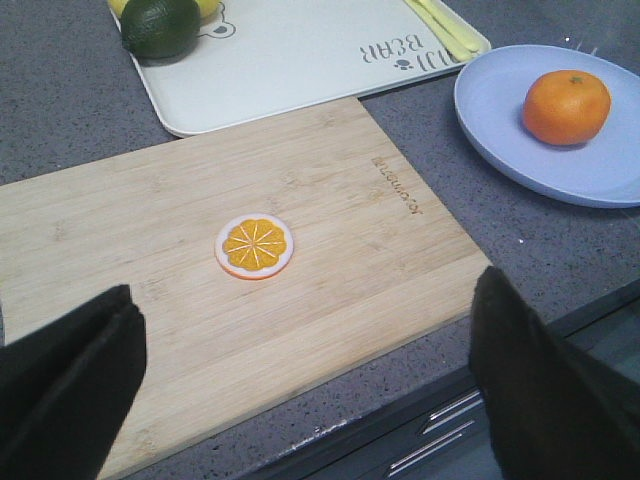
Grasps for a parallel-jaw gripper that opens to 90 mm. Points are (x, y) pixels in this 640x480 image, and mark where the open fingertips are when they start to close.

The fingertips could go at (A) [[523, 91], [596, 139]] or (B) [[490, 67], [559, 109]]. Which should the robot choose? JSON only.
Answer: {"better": "A", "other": "finger_hits_object"}

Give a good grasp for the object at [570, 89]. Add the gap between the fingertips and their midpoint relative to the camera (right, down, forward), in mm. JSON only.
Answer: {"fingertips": [[517, 91], [611, 133]], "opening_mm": 90, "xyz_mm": [225, -98, 458]}

